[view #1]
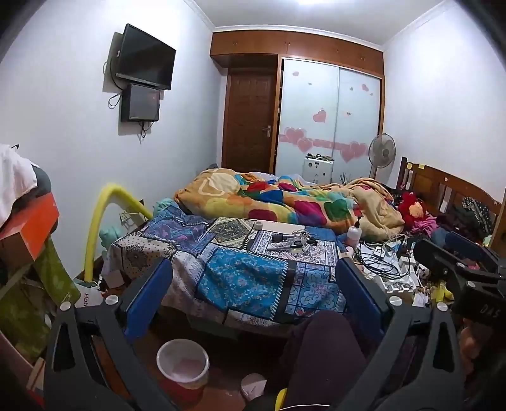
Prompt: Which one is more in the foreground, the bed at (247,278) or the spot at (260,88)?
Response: bed at (247,278)

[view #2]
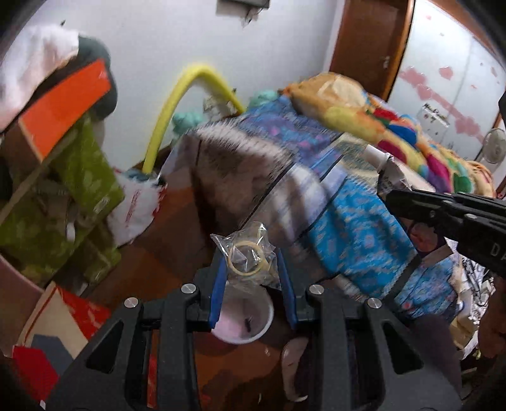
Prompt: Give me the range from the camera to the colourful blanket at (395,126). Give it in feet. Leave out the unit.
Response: 2.0

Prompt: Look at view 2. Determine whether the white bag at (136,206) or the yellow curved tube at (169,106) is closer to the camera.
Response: white bag

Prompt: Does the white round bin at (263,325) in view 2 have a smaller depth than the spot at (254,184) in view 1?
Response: Yes

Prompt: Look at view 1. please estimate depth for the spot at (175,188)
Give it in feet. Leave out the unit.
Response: 6.8

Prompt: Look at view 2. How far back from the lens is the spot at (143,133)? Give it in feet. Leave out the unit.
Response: 2.8

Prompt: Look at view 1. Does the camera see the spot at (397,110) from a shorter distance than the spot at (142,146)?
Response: No

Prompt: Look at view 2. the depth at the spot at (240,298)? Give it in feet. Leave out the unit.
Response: 2.0

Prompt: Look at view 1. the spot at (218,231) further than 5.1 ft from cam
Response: No

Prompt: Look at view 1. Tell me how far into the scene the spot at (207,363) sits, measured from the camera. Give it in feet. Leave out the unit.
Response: 1.5

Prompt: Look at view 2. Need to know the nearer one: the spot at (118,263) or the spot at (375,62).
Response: spot at (118,263)

